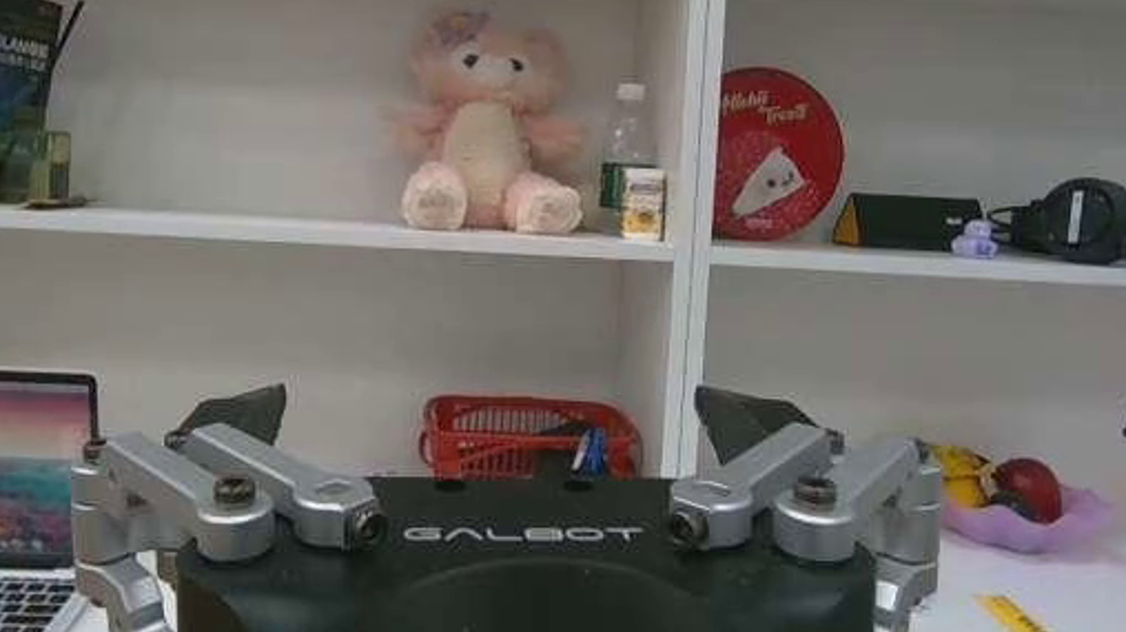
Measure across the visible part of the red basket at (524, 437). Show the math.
Actual span ~ 25.1 cm
Opposite edges: (422, 437), (639, 437)
Span in the image = 639 - 422 = 217 px
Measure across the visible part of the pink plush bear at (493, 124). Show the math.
Actual span ~ 20.9 cm
Opposite edges: (397, 124), (570, 124)
Span in the image = 570 - 397 = 173 px
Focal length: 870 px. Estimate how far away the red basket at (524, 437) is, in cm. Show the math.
Distance from the camera = focal length * actual span / span in the image = 870 * 25.1 / 217 = 100.6 cm
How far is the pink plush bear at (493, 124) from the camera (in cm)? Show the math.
Distance from the camera = focal length * actual span / span in the image = 870 * 20.9 / 173 = 105.1 cm
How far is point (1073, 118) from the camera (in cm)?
117.2
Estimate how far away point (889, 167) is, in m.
1.169
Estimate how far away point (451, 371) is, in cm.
116.5
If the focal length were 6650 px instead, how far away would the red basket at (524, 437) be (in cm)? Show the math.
Distance from the camera = focal length * actual span / span in the image = 6650 * 25.1 / 217 = 769.2 cm
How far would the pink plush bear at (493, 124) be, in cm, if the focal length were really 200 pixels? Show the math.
Distance from the camera = focal length * actual span / span in the image = 200 * 20.9 / 173 = 24.2 cm
